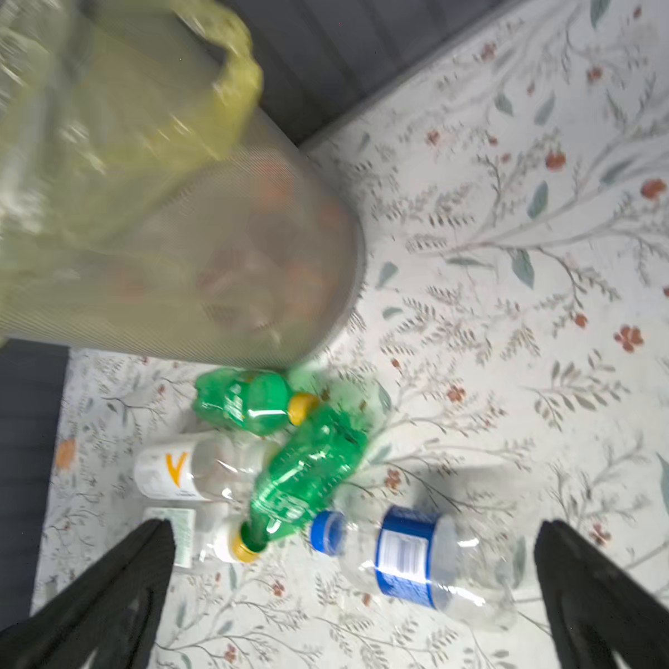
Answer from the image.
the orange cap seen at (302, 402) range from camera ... 0.351 meters
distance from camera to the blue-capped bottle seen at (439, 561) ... 0.244 meters
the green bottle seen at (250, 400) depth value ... 0.365 meters
